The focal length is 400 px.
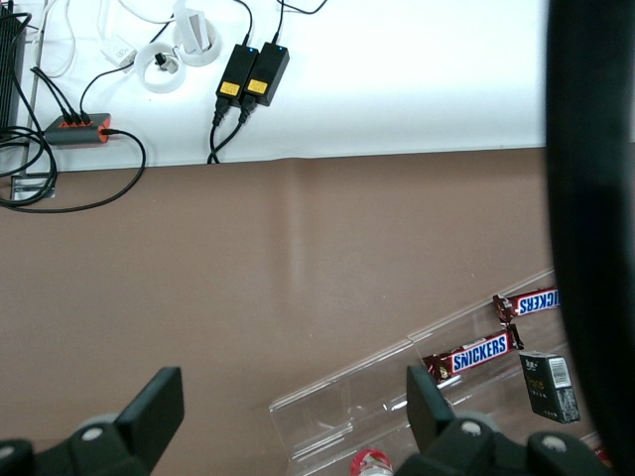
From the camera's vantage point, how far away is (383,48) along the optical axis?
2.289 feet

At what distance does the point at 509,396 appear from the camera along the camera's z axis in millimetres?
537

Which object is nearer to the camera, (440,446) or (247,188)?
(440,446)

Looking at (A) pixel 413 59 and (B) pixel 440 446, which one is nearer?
(B) pixel 440 446

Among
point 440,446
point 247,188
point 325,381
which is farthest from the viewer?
point 247,188

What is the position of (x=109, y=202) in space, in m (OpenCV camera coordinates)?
(-0.352, -0.053, 0.650)

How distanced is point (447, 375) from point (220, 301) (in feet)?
1.103

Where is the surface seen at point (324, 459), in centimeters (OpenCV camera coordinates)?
(0.2, 30.0, 52.8)

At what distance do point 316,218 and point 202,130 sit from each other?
244 millimetres

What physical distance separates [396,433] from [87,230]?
55.8 cm

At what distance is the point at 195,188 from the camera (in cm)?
65.8

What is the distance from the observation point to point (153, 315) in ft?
1.926

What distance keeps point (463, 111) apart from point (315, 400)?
0.520 meters

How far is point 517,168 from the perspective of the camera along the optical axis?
669 millimetres

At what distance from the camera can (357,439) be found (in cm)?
53.2

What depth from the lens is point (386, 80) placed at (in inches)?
26.65

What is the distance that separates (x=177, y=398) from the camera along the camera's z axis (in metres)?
0.135

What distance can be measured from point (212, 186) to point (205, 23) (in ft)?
0.904

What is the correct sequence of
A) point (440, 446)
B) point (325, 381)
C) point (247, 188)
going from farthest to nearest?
point (247, 188) > point (325, 381) > point (440, 446)

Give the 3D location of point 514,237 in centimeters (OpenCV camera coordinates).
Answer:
(29.8, 0.4, 61.7)

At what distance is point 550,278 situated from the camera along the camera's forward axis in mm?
588

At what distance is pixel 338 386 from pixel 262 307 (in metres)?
0.157

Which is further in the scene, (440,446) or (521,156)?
(521,156)
